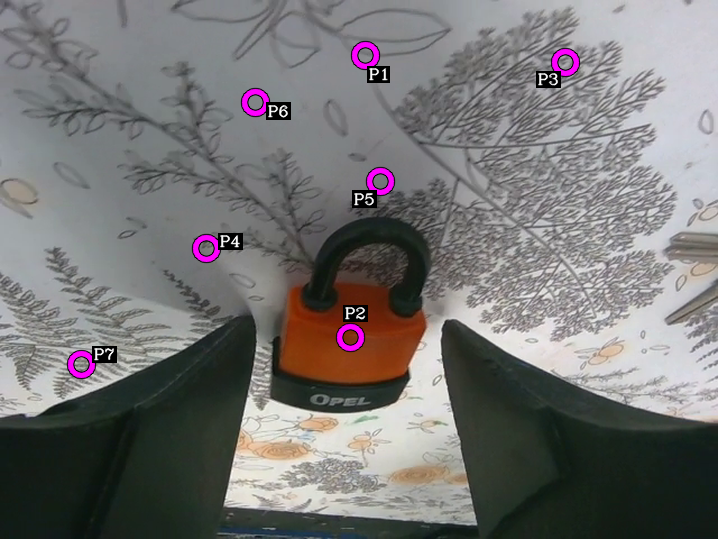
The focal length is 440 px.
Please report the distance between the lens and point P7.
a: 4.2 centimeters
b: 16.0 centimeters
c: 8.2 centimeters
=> b: 16.0 centimeters
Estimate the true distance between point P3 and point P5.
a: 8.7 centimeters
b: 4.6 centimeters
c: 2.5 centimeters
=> b: 4.6 centimeters
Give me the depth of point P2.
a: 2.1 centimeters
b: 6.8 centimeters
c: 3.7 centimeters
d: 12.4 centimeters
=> d: 12.4 centimeters
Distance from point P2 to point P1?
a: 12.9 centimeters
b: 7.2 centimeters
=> b: 7.2 centimeters
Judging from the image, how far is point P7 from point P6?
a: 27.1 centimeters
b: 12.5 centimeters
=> b: 12.5 centimeters
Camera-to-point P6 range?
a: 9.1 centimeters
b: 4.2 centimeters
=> a: 9.1 centimeters
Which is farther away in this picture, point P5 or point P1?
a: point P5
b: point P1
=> a: point P5
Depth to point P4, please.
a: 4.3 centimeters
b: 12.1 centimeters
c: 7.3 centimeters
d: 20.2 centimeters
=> b: 12.1 centimeters
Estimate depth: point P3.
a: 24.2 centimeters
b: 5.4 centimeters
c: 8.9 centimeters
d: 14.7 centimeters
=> c: 8.9 centimeters
